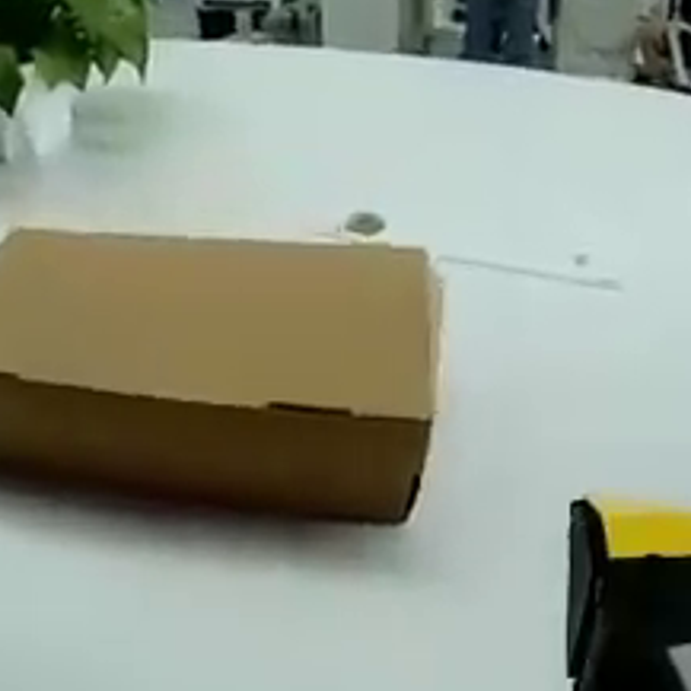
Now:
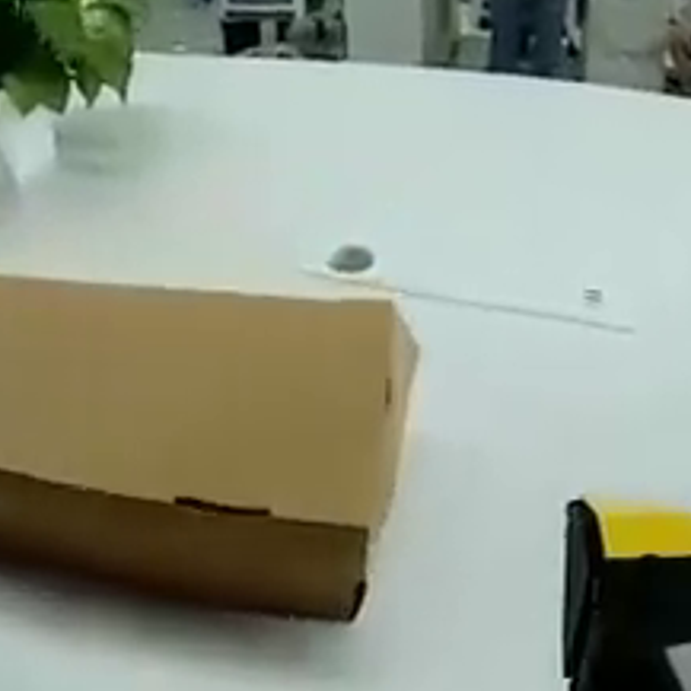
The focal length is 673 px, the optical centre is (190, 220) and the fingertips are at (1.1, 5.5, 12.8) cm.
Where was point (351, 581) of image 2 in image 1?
[408, 483]
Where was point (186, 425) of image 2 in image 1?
[261, 348]
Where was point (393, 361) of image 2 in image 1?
[430, 296]
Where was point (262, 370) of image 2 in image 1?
[321, 304]
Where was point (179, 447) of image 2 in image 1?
[259, 365]
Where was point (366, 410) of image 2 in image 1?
[415, 331]
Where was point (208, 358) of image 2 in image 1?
[271, 294]
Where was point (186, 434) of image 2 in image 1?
[262, 355]
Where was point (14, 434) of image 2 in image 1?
[102, 362]
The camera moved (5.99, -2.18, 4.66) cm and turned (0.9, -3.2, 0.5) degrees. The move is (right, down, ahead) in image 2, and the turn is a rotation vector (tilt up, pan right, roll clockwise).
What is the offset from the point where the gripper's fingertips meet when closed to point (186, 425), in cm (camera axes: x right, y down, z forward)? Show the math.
Same point in image 1: (261, 348)
Lens distortion: small
Without the rotation = (261, 348) rotated by (-0.9, 3.2, -0.5) degrees = (301, 359)
Disparity in x = 301 - 186 = 115 px
Pixels from centre = 301 - 190 = 111 px
Depth = (focal length * move right - pixels from centre * move ahead) / disparity = (673 * 5.99 - 111 * 4.66) / 115 = (4031.27 - 517.26) / 115 = 3514.01 / 115 = 30.6 cm
Right of the camera: about -0.2 cm
Down from the camera: about 9.6 cm
From the fingertips = (right, down, depth) - fingertips = (-0.2, 9.6, 30.6) - (1.1, 5.5, 12.8) = (-1.3, 4.1, 17.8) cm
Is that point where the fingertips would close? no
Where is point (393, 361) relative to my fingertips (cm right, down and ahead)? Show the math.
Same point in image 1: (430, 296)
Lens distortion: small
Without the rotation = (430, 296) rotated by (-0.9, 3.2, -0.5) degrees = (475, 306)
Disparity in x = 475 - 393 = 82 px
Pixels from centre = 475 - 190 = 285 px
Depth = (focal length * move right - pixels from centre * move ahead) / disparity = (673 * 5.99 - 285 * 4.66) / 82 = (4031.27 - 1328.1) / 82 = 2703.17 / 82 = 33.0 cm
Right of the camera: about 10.4 cm
Down from the camera: about 7.2 cm
From the fingertips = (right, down, depth) - fingertips = (10.4, 7.2, 33.0) - (1.1, 5.5, 12.8) = (9.3, 1.7, 20.2) cm
Is that point where the fingertips would close? no
